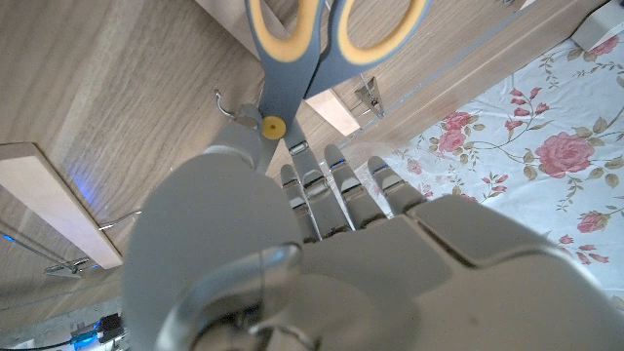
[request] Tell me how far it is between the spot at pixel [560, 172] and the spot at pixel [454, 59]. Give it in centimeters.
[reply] 36.0 cm.
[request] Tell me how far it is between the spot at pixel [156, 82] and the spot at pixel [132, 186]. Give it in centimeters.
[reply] 15.4 cm.
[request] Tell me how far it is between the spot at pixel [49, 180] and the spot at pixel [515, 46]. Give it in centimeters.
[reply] 66.3 cm.
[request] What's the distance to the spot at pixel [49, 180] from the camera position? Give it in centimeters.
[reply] 18.9 cm.
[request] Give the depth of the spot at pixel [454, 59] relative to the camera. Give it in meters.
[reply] 0.338 m.
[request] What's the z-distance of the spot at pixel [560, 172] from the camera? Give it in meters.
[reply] 0.457 m.
